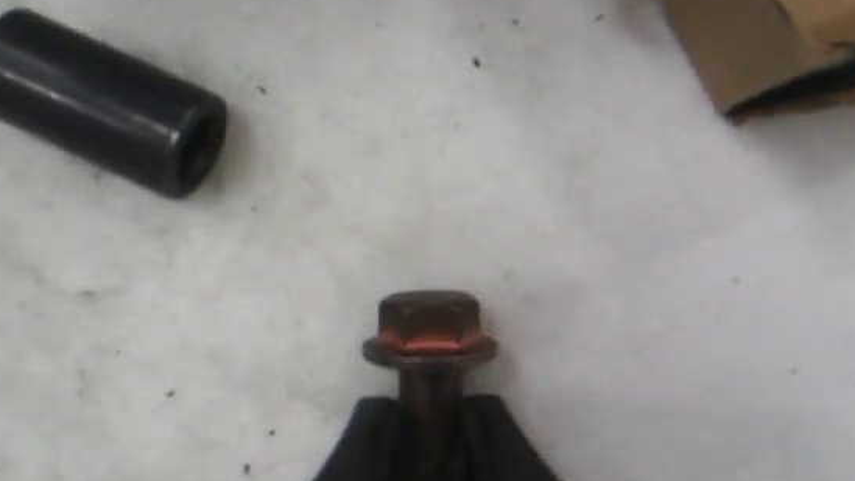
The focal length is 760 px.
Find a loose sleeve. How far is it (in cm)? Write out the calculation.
Position in the image: (95, 103)
Edge pixels: (72, 152), (119, 50)
Size in the image = sqrt((119 - 72)**2 + (152 - 50)**2) = 112 px
True size ~ 1.7 cm
Depth = focal length * true size / size in the image = 760 * 1.7 / 112 = 11.5 cm
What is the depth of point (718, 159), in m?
0.124
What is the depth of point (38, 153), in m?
0.129
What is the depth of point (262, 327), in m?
0.127
